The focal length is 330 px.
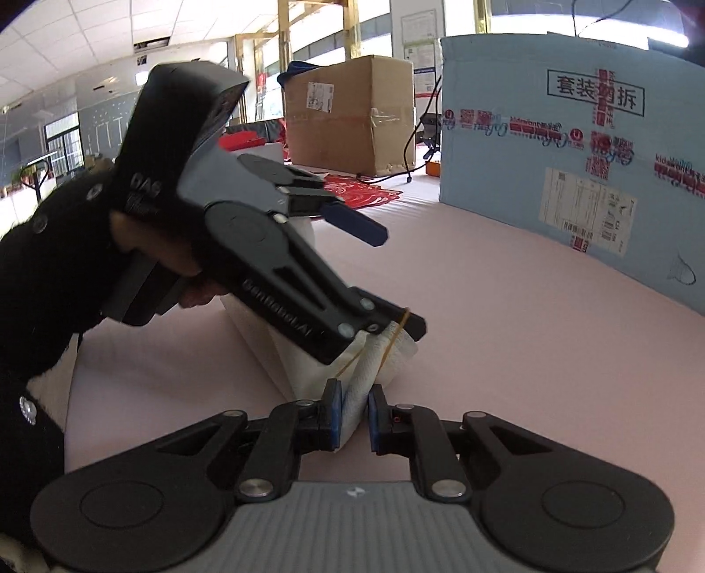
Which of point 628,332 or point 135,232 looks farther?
point 628,332

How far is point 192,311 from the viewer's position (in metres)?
0.272

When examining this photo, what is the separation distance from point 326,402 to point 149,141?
4.79 inches

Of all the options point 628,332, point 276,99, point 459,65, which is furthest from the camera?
point 276,99

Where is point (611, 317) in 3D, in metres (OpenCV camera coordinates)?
(0.232, 0.003, 0.230)

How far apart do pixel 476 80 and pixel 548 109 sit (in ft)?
0.381

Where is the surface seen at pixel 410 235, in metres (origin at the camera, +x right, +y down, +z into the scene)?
(0.068, -0.095, 0.385)

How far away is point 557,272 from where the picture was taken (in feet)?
0.979

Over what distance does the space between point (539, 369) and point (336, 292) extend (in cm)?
14.4

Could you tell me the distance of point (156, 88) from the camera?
85mm

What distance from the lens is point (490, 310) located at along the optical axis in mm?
249

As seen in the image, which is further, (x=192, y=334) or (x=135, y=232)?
(x=192, y=334)

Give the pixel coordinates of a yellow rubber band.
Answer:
(389, 347)

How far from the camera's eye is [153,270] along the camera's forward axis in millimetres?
140

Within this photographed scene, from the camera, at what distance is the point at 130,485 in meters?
0.049

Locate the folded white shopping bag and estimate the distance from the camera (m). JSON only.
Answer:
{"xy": [379, 366], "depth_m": 0.137}

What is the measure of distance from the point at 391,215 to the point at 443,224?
0.077m

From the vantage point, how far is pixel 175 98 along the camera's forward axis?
3.53 inches

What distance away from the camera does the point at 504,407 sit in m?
0.169
